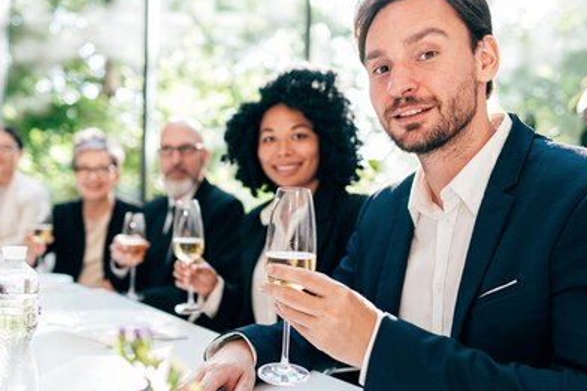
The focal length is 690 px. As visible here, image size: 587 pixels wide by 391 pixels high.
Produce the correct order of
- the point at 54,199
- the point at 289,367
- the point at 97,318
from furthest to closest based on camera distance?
the point at 54,199
the point at 97,318
the point at 289,367

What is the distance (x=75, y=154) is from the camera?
12.5ft

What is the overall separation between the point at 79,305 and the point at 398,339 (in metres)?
1.39

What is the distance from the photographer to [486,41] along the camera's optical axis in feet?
5.04

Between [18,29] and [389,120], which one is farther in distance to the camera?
[18,29]

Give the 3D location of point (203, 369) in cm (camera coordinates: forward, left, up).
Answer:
(123, 16, -31)

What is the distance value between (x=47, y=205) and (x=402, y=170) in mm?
2469

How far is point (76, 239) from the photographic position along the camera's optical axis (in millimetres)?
3700

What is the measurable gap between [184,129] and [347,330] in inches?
101

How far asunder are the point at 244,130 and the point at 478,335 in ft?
5.66

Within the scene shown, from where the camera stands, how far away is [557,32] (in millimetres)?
5238

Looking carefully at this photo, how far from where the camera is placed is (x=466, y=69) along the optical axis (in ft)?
4.91

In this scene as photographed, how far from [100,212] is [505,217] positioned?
9.55ft

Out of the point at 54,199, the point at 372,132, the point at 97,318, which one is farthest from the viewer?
the point at 54,199

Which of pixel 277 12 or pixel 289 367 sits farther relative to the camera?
pixel 277 12

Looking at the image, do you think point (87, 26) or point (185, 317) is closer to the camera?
point (185, 317)

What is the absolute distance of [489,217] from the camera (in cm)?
132

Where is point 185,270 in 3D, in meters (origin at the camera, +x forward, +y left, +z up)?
(2.20, 0.35, -0.24)

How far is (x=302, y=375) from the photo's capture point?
1279mm

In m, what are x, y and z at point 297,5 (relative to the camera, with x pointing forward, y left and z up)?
(5.25, -0.03, 1.43)

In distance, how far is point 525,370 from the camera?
3.37 feet

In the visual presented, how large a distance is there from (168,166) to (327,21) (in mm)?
2299

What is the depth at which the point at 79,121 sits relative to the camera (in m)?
6.00
